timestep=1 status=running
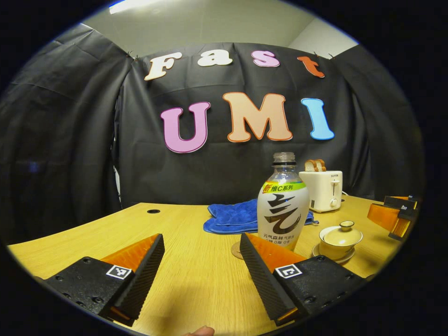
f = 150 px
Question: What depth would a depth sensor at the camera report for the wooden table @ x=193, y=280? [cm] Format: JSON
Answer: {"value_cm": 15.8}

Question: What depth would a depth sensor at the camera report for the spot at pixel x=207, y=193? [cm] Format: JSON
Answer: {"value_cm": 73.1}

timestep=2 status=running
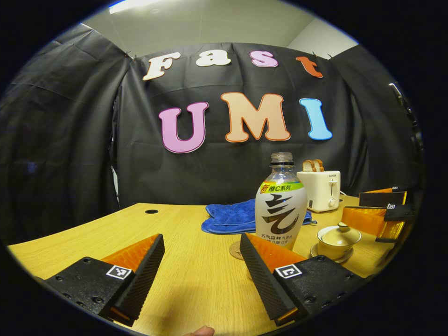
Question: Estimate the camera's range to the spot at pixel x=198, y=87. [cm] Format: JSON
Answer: {"value_cm": 75.4}

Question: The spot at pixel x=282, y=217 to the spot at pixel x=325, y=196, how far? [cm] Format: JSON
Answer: {"value_cm": 42.2}

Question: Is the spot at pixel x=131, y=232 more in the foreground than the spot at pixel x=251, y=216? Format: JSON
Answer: {"value": true}

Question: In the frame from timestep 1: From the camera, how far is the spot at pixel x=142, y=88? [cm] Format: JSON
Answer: {"value_cm": 72.2}

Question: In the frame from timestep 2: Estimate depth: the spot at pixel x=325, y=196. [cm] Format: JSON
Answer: {"value_cm": 43.8}

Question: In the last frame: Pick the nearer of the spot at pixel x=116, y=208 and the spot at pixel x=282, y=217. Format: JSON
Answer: {"value": "spot at pixel x=282, y=217"}

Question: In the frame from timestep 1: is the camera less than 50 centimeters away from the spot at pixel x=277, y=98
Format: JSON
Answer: {"value": false}

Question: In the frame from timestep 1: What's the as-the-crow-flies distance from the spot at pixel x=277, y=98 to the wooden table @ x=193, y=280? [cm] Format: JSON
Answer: {"value_cm": 95.3}

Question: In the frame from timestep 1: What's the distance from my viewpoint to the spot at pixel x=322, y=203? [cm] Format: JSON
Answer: {"value_cm": 43.8}

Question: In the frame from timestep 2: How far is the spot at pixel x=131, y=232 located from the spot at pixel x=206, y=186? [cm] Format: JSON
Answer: {"value_cm": 46.1}

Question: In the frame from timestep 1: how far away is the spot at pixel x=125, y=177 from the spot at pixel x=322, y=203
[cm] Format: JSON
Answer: {"value_cm": 91.9}

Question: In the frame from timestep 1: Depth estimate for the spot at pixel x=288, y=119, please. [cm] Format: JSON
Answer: {"value_cm": 75.9}

